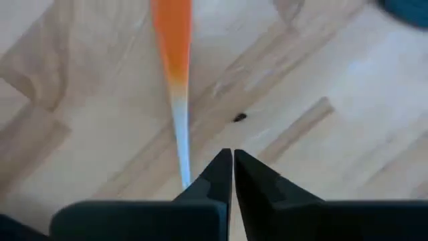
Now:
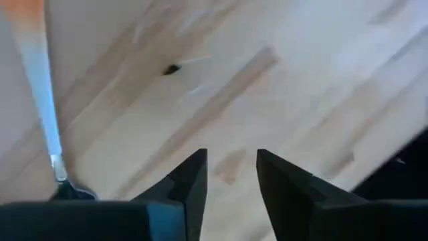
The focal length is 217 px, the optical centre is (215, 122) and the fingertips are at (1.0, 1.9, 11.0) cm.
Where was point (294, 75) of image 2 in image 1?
[351, 124]
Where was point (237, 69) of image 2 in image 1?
[296, 117]
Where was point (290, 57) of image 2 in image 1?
[347, 108]
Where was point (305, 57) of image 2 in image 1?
[362, 107]
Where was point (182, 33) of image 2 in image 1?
[251, 88]
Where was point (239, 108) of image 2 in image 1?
[297, 153]
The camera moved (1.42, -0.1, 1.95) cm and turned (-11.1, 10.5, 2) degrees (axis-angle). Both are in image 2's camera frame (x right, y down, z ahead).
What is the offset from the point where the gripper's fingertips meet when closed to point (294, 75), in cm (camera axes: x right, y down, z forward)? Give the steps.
Match in image 1: (351, 124)
Lens distortion: small
Corrected for the turn = (351, 124) rotated by (11.1, -10.5, -2) degrees = (302, 79)
Parallax in x = 302 - 294 = 8 px, too small to triangulate
Estimated depth ≈ 16.2 cm
Right of the camera = (x - centre x) × depth / focal length = (294 - 215) × 16.2 / 217 = 5.9 cm
Down from the camera = (y - centre y) × depth / focal length = (75 - 122) × 16.2 / 217 = -3.5 cm
Offset = (right, down, depth) - fingertips = (5.9, -3.5, 16.2) - (1.0, 1.9, 11.0) = (4.9, -5.4, 5.2) cm
Between the fingers? no
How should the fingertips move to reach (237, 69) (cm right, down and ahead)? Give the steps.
Match in image 1: (296, 117)
Lens distortion: small
Corrected for the turn = (296, 117) rotated by (11.1, -10.5, -2) degrees = (253, 73)
Parallax in x = 253 - 237 = 16 px
Pixels from centre = 253 - 215 = 38 px
Depth = (focal length × move right - pixels from centre × move ahead) / parallax = (217 × 1.42 - 38 × 1.95) / 16 = (308.14 - 74.1) / 16 = 234.04 / 16 = 14.6 cm
Right of the camera = (x - centre x) × depth / focal length = (237 - 215) × 14.6 / 217 = 1.5 cm
Down from the camera = (y - centre y) × depth / focal length = (69 - 122) × 14.6 / 217 = -3.6 cm
Offset = (right, down, depth) - fingertips = (1.5, -3.6, 14.6) - (1.0, 1.9, 11.0) = (0.5, -5.5, 3.6) cm
Between the fingers? no
